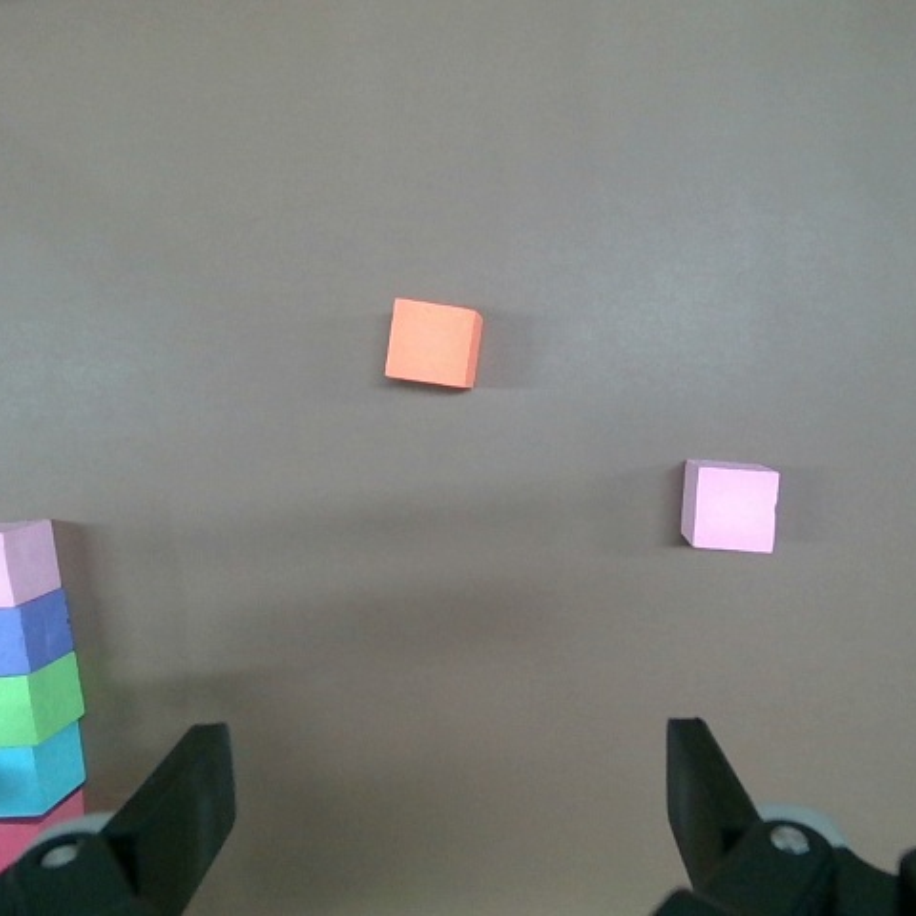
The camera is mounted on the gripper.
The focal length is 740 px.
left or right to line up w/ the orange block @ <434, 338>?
Left.
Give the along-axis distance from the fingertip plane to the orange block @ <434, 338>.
~16.0 in.
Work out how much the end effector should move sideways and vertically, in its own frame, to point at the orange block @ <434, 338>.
1.4 in left / 4.1 in up.
